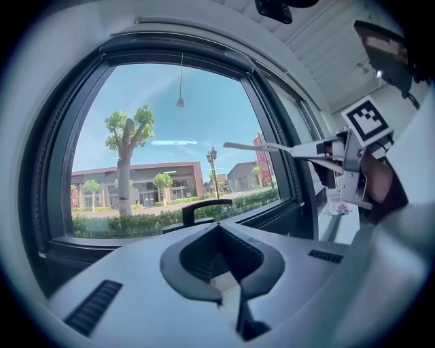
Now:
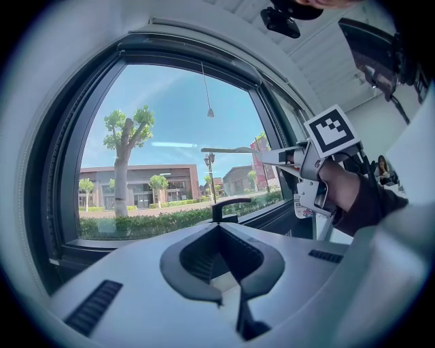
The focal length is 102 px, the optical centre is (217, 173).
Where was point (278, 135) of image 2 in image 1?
[274, 128]
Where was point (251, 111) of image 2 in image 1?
[243, 103]
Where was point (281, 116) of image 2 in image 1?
[277, 106]
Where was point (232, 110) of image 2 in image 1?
[220, 102]
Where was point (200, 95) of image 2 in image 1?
[184, 89]
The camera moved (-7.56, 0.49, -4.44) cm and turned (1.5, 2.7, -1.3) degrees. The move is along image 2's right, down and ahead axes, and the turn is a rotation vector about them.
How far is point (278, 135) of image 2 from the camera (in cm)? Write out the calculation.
In image 1: (274, 128)
Lens distortion: too large to triangulate
Estimated depth ≈ 46.8 cm
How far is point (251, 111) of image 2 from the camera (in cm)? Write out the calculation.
In image 1: (243, 103)
Lens distortion: too large to triangulate
Estimated depth ≈ 55.2 cm
